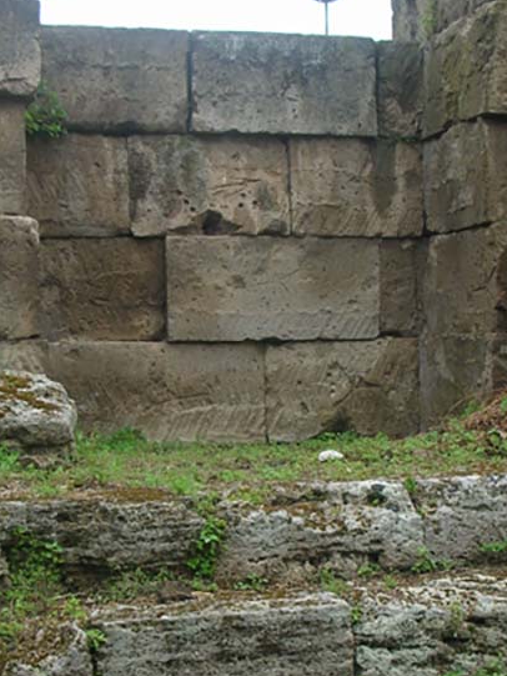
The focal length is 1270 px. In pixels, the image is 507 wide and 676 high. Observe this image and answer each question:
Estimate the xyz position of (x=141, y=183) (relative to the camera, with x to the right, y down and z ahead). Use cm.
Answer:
(-72, -99, 823)

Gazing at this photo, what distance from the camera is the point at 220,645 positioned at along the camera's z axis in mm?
4448

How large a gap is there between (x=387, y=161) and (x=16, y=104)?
2487mm

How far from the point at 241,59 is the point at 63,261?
1748 millimetres

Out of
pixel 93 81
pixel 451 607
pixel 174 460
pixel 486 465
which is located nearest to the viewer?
pixel 451 607

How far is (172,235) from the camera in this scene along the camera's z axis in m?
8.23

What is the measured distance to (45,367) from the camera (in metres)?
8.00

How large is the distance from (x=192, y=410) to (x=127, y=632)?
152 inches

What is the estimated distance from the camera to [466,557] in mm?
5179

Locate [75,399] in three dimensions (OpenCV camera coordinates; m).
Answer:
(-1.12, 0.39, 8.02)

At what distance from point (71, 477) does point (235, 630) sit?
1293mm

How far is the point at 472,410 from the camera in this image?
25.5 feet

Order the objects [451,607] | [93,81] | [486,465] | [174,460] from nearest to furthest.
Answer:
[451,607] < [486,465] < [174,460] < [93,81]

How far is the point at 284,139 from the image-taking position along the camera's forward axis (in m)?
8.45

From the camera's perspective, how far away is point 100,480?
212 inches

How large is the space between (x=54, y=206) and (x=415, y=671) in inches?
177

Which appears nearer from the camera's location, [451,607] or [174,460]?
[451,607]

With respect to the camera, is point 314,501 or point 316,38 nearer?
point 314,501

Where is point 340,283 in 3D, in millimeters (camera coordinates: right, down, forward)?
(578, -364, 8487)

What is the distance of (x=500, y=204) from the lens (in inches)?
307

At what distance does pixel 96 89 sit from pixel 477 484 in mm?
4145

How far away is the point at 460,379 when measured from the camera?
812cm

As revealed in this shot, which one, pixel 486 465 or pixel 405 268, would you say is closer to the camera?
pixel 486 465
